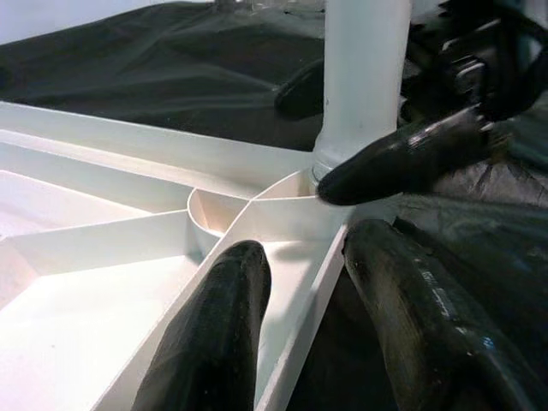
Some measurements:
Prompt: Find the distance between pixel (446, 62) and the camera. Give it in cm. Digits only.
Response: 14.6

Prompt: what is distance of pixel (39, 253) to the camera
Give it in cm. Digits only.
Response: 19.0

Prompt: depth of pixel (413, 217)
Give it in cm. Digits only.
Response: 19.7

Prompt: How far is pixel (32, 40) to pixel (413, 217) (cm)? Digits only.
Response: 66.7

